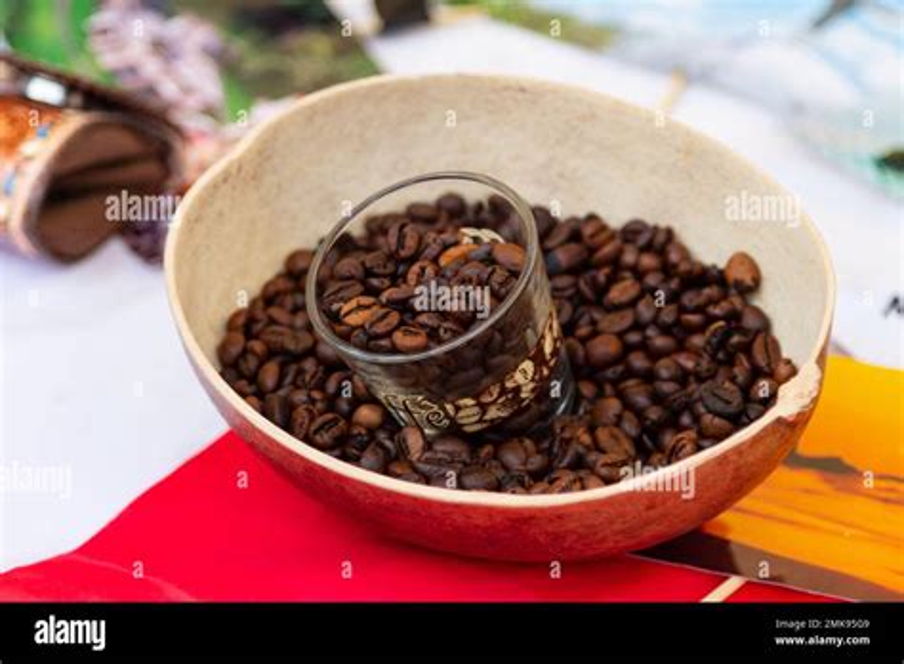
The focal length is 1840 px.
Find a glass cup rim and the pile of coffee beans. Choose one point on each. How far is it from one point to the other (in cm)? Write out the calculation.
Glass cup rim: pixel (458, 340), depth ≈ 49.7 cm
Pile of coffee beans: pixel (613, 327), depth ≈ 56.5 cm
Difference in the image plane ≈ 4.8 cm
Depth difference = 56.5 - 49.7 = 6.8 cm
Total distance = √(difference in the image plane² + depth difference²) = √(4.8² + 6.8²) = 8.3 cm
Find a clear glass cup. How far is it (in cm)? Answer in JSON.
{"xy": [475, 359], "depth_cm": 50.8}
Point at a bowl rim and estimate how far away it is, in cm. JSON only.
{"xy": [210, 376], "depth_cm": 51.3}
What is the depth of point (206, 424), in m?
0.600
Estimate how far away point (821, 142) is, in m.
0.675
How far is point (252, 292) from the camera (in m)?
0.589
